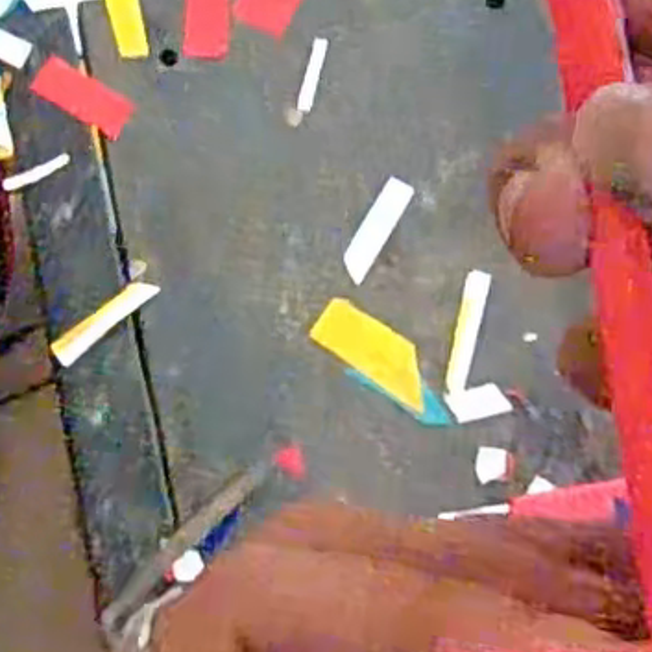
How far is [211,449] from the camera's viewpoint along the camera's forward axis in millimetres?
417

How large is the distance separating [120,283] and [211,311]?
0.036 metres

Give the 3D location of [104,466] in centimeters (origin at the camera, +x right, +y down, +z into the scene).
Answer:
(-8.1, 5.1, 41.1)

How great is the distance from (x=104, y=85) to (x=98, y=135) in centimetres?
2.1

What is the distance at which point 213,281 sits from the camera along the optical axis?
1.413 ft

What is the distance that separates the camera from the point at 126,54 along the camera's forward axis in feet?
1.423

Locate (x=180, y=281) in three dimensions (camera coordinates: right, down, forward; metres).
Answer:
(-0.056, -0.017, 0.427)

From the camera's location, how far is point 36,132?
0.427 m

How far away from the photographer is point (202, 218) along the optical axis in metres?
0.433

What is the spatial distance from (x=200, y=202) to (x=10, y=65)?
94 mm

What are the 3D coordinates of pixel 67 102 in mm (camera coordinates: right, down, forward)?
(-101, -87, 426)

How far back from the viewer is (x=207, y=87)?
441 millimetres

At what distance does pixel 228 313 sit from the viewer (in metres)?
0.430

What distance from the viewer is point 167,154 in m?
0.434

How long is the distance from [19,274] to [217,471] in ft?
0.546

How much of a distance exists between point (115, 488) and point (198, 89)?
0.158 m

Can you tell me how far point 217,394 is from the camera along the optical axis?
42.3cm
